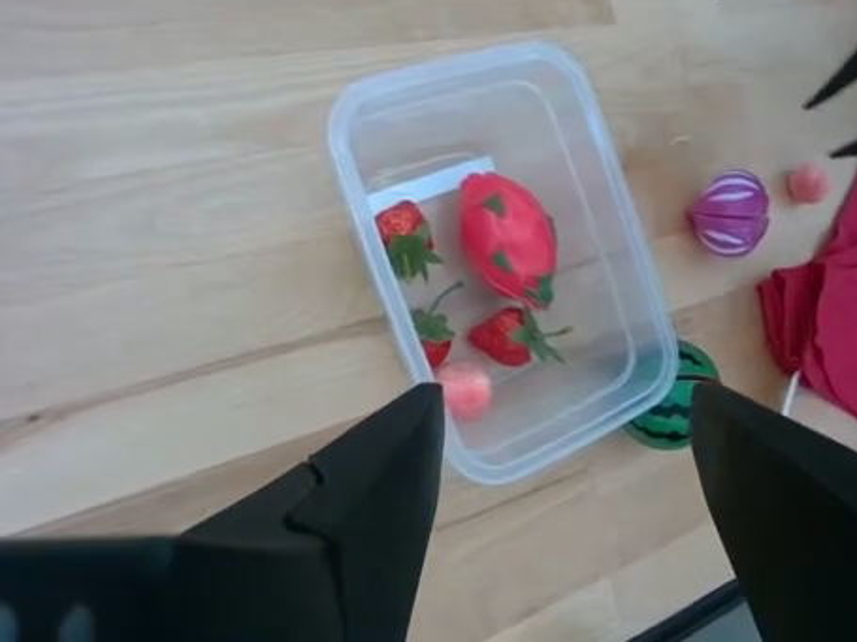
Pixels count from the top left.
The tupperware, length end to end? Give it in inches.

6.9 inches

